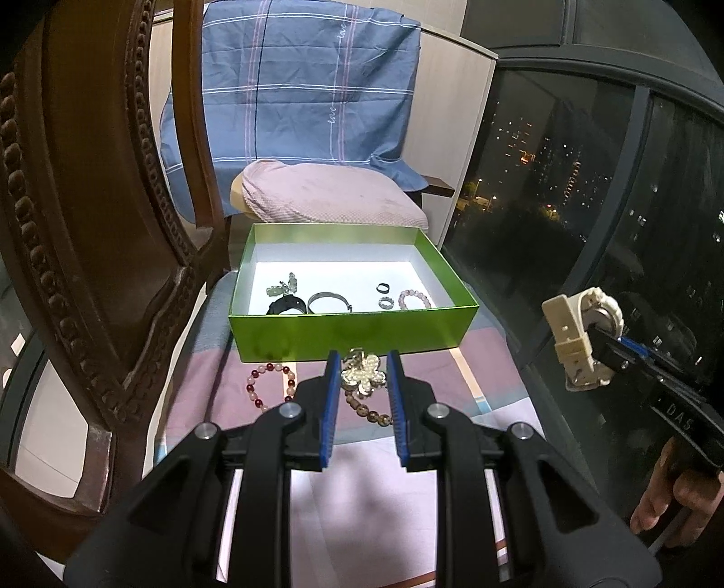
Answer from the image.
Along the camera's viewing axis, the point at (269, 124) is 83.7 centimetres out.
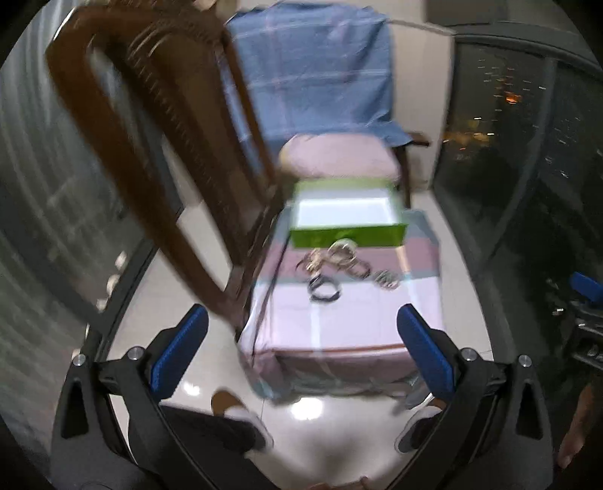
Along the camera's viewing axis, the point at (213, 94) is 32.9 centimetres out.
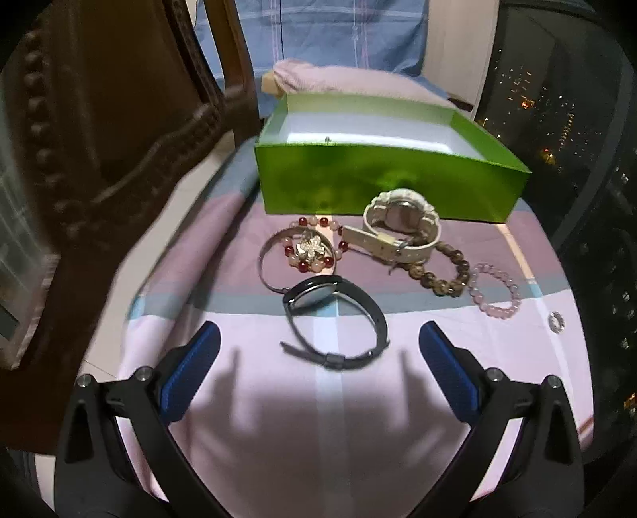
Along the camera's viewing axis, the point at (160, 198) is 13.5 centimetres out.
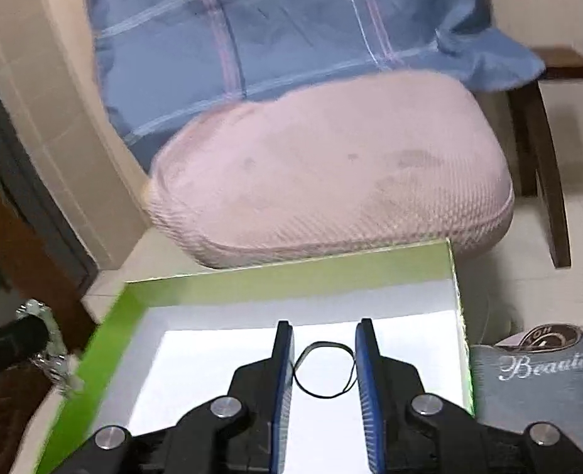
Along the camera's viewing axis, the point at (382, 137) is 36.3 centimetres out.
